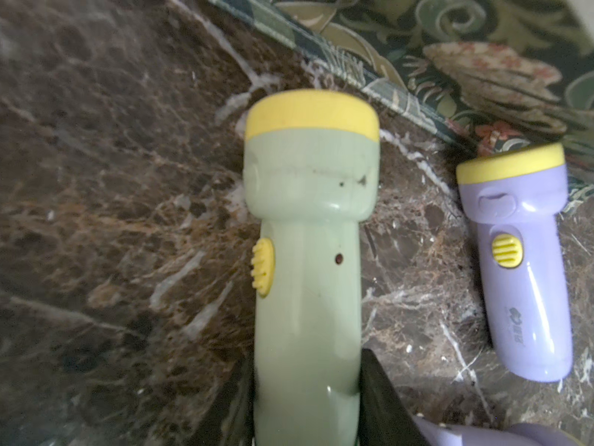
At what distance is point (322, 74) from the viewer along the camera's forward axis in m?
0.118

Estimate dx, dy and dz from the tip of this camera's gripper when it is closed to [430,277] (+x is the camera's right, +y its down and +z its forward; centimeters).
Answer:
(7.4, -2.1, 4.5)

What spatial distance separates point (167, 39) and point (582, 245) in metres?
0.339

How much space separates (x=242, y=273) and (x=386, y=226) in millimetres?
77

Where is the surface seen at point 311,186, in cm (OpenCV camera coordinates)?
(0.4, -1.0, 7.2)

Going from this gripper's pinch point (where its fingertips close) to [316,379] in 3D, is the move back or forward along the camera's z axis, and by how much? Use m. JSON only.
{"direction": "back", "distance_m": 0.023}

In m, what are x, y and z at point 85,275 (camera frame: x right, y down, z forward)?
(-0.067, 0.016, 0.081)

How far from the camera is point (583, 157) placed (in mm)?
126

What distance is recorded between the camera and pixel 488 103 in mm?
125

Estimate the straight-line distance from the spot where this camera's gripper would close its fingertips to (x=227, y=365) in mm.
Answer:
29

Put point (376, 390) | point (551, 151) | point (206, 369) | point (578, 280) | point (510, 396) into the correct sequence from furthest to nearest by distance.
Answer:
point (578, 280) > point (510, 396) > point (551, 151) > point (206, 369) > point (376, 390)

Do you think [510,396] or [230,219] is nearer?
[230,219]

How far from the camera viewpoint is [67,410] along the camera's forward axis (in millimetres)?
78

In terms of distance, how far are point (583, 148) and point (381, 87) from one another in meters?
0.098

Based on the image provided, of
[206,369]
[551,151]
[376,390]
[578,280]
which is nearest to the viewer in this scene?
[376,390]

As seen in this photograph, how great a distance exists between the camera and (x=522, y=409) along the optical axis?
0.172 meters

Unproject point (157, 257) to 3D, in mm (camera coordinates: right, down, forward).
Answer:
(-49, 11, 89)

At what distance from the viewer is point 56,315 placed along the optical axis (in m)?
0.078

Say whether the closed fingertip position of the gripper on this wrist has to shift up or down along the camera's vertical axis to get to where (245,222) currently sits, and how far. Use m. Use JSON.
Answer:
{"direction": "up", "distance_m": 0.051}

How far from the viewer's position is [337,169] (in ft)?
0.241

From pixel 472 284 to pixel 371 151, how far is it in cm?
12.9

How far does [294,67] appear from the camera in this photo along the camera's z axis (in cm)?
11.3

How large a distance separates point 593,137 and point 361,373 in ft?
0.429

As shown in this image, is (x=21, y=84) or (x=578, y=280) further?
(x=578, y=280)

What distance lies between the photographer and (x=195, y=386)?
0.302ft

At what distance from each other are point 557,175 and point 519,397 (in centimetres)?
14.9
